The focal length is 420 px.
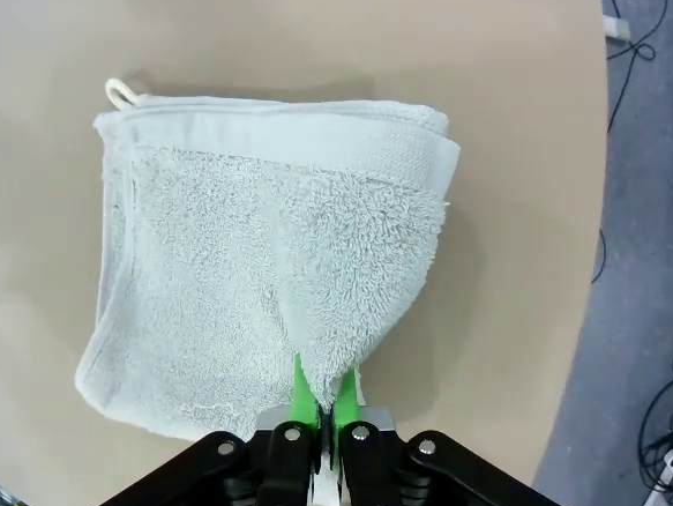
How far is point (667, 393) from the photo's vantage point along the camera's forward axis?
3.259ft

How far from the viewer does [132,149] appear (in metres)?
0.180

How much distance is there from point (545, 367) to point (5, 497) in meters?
0.984

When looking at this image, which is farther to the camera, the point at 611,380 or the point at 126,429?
the point at 611,380

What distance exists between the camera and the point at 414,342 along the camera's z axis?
0.649 ft

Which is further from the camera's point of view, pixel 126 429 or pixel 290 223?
pixel 126 429

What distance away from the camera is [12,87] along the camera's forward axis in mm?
221

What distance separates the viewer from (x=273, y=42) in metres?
0.184

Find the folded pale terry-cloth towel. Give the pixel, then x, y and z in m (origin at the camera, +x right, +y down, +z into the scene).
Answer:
[246,266], at (-0.037, 0.005, 0.168)

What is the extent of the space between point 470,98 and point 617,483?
160.1cm

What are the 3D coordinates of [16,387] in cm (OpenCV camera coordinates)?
(-27.8, 11.6, 27.4)

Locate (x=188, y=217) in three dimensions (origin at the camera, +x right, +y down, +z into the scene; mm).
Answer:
(-65, -16, 176)

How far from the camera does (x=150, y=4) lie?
0.629ft

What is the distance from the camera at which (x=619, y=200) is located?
943 mm

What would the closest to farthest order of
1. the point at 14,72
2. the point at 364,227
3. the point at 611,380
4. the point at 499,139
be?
the point at 364,227, the point at 499,139, the point at 14,72, the point at 611,380

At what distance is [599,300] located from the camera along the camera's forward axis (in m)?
1.009

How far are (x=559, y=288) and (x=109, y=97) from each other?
259mm

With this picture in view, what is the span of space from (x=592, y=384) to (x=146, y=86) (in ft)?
4.323
